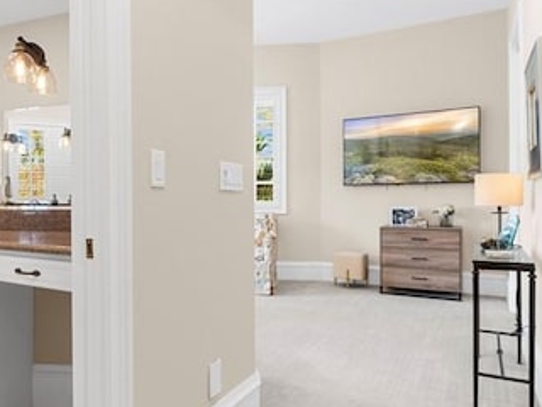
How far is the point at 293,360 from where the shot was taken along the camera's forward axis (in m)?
3.59

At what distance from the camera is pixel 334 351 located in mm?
3828

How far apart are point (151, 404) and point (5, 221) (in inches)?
53.8

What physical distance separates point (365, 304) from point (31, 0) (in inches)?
162

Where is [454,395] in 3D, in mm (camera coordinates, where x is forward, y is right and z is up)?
(3054, 932, -1002)

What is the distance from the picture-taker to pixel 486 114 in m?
6.27

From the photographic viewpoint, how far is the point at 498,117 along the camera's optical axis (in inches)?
246

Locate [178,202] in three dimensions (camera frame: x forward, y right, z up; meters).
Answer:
(1.89, -0.33, 0.00)

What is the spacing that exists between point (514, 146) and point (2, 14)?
167 inches

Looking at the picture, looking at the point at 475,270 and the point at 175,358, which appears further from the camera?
the point at 475,270

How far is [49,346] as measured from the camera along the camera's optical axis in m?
2.54

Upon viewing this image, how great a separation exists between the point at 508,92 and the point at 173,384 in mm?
5205

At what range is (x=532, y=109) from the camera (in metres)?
3.24

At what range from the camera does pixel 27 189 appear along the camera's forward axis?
8.58ft

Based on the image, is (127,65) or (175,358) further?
(175,358)

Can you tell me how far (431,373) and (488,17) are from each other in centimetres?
429

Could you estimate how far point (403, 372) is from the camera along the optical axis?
342cm

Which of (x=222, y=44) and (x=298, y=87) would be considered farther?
(x=298, y=87)

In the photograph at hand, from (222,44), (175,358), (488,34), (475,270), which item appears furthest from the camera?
(488,34)

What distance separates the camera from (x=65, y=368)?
8.32 feet

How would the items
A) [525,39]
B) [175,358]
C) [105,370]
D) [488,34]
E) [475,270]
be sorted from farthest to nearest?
[488,34] > [525,39] > [475,270] > [175,358] > [105,370]

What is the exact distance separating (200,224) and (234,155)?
45cm

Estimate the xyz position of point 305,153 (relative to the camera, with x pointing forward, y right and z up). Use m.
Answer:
(7.04, 0.40, 0.63)
